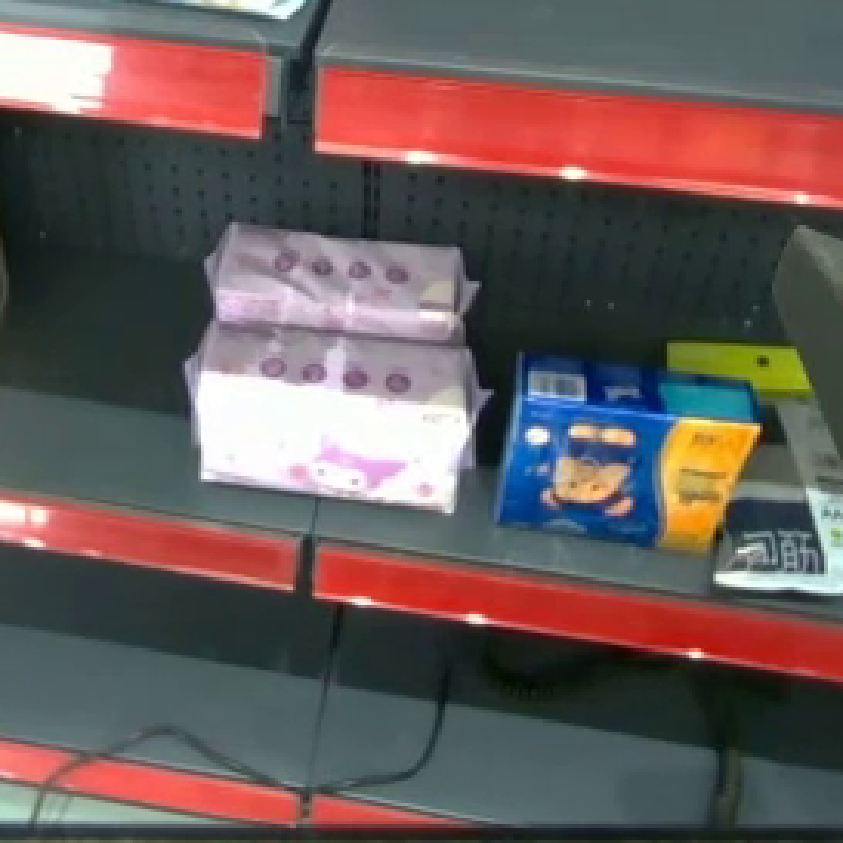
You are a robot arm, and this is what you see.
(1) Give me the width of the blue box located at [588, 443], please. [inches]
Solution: Roughly 6.3 inches.
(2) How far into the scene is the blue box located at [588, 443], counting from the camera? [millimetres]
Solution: Roughly 692 millimetres.
